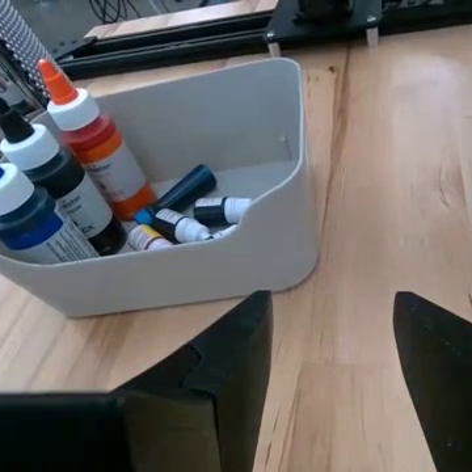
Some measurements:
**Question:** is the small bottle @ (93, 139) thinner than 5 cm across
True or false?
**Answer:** true

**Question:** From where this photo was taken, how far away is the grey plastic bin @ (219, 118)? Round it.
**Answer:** Maybe 30 cm.

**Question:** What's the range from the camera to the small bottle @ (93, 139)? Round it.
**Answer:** Around 27 cm.

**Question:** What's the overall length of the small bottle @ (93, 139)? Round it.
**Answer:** I make the small bottle @ (93, 139) about 11 cm.

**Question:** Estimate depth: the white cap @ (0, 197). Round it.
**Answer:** Estimated at 22 cm.

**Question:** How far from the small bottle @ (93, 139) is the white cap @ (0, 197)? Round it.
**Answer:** The distance is about 8 cm.

